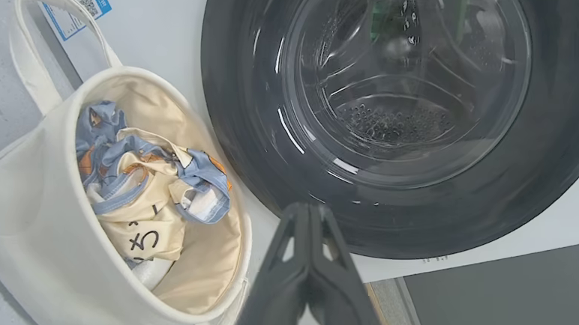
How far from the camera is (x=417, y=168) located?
494mm

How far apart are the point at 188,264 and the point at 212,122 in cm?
21.0

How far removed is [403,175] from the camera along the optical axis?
50.1 centimetres

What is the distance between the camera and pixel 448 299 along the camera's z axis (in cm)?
160.1

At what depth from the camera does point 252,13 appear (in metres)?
0.453

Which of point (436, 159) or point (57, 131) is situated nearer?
point (57, 131)

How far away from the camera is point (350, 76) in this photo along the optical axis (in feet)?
1.641

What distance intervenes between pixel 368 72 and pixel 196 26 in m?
0.236

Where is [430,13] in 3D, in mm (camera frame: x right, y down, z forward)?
(167, -179, 433)

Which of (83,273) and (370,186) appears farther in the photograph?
(370,186)

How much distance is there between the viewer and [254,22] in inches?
18.08

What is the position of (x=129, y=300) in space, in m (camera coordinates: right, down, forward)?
(-0.165, 0.143, 0.384)

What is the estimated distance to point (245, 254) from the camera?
528 millimetres

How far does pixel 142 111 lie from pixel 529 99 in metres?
0.490

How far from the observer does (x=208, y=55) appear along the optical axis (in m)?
0.477

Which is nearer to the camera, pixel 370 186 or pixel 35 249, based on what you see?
pixel 35 249

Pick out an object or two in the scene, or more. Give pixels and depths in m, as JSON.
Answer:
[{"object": "cream basket", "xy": [43, 234], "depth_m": 0.388}]

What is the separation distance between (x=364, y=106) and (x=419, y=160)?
10.6cm
